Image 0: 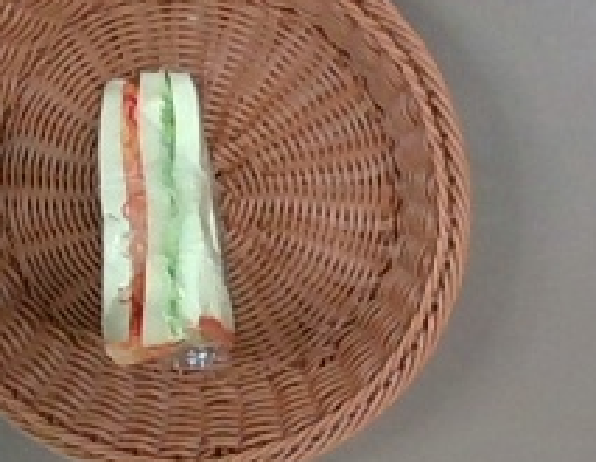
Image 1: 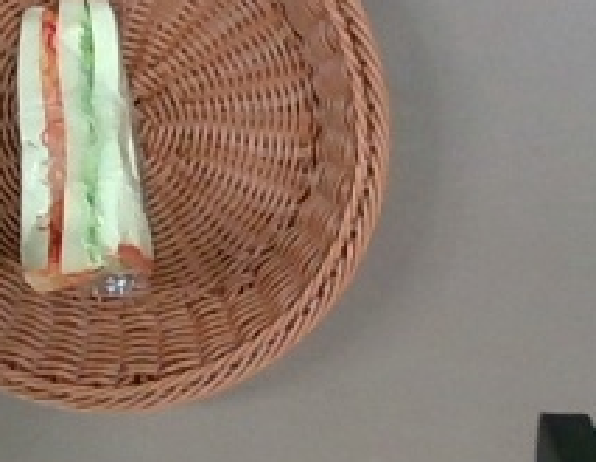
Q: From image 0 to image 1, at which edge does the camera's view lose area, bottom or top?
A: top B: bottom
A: A: top
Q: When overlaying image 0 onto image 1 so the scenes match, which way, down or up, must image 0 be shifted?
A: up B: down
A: A: up
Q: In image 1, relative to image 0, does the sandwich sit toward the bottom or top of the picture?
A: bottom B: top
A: B: top
